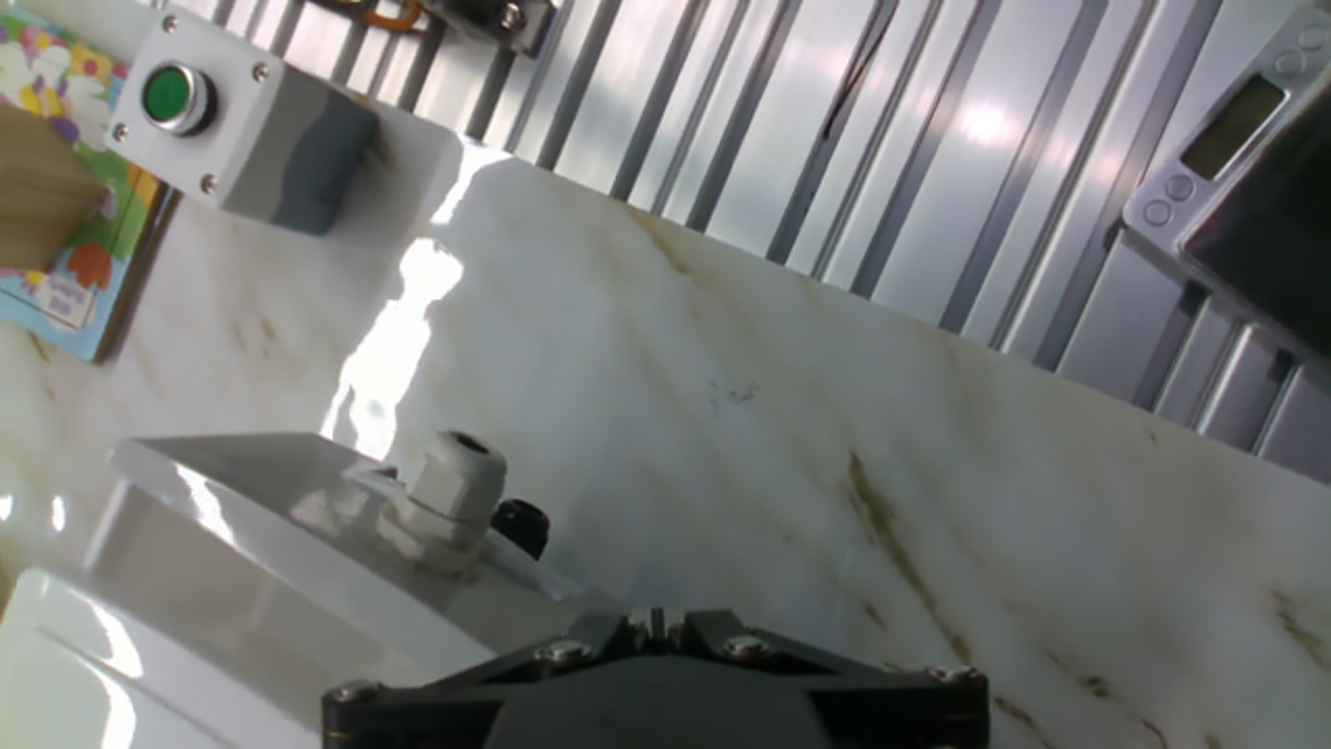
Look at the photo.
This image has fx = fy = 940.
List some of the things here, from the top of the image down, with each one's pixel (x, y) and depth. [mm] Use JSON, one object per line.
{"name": "ribbed aluminum panel", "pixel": [963, 167], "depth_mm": 399}
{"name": "digital pocket scale", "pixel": [1244, 204], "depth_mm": 360}
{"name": "colorful children's book", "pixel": [75, 304], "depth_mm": 490}

